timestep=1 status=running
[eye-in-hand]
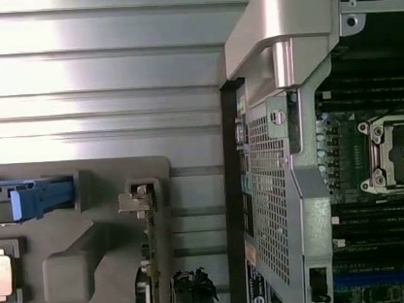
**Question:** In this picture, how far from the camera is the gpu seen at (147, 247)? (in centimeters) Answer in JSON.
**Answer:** {"estimate_cm": 29.6}

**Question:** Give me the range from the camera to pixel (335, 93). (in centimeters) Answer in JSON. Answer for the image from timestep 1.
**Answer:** {"estimate_cm": 36.9}

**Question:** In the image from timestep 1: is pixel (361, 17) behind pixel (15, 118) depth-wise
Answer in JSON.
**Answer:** {"estimate": false}

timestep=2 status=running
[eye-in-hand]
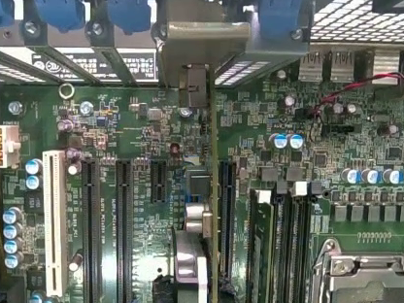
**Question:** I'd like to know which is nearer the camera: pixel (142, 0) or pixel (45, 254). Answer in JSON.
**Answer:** {"estimate": "pixel (142, 0)"}

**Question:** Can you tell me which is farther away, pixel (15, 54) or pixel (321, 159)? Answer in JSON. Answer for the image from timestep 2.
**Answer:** {"estimate": "pixel (321, 159)"}

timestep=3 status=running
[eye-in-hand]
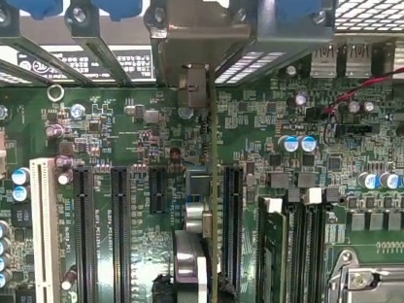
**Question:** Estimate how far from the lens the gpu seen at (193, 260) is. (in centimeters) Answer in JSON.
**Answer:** {"estimate_cm": 13.9}

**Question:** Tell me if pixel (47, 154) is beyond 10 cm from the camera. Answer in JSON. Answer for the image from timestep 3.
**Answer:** {"estimate": true}

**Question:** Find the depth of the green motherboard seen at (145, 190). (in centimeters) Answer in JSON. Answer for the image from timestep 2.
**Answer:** {"estimate_cm": 22.9}

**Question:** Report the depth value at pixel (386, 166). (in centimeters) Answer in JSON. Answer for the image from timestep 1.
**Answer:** {"estimate_cm": 37.1}

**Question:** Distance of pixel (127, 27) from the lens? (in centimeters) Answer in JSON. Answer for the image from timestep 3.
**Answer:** {"estimate_cm": 10.2}

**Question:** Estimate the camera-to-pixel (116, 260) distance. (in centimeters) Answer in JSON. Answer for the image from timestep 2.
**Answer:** {"estimate_cm": 22.9}

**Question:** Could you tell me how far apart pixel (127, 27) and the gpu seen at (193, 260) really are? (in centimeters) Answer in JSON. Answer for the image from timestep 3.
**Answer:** {"estimate_cm": 8.3}

